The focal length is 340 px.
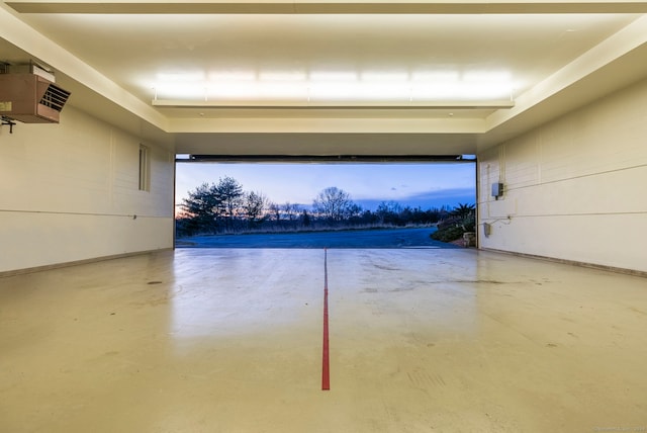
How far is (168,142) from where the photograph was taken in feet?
33.2

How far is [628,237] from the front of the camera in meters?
5.95

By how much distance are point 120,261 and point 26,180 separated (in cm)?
263

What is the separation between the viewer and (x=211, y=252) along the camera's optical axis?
10969 millimetres

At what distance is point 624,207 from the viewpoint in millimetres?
6027

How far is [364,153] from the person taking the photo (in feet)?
38.9

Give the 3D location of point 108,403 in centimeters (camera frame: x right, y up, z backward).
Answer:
(-116, -101, -182)

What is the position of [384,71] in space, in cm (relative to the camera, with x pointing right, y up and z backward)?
(109, 259, -601)

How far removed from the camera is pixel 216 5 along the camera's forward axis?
385cm

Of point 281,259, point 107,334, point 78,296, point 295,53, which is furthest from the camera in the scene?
point 281,259

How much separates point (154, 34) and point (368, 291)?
475 centimetres

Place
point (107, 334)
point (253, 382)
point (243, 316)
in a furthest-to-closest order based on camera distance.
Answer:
point (243, 316) > point (107, 334) > point (253, 382)

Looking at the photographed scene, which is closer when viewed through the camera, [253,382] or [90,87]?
[253,382]

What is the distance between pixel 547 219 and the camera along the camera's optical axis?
8156mm

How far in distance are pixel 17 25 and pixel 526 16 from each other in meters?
6.73

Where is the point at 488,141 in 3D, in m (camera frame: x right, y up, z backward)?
(4.90, 2.23, -9.97)

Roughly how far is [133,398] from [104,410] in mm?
144

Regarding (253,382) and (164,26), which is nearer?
(253,382)

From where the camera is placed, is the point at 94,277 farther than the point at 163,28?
Yes

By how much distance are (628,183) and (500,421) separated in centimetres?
646

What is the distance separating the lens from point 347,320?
3289 millimetres

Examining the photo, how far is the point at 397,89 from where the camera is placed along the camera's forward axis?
6.79m

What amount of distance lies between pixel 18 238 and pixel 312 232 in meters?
15.9
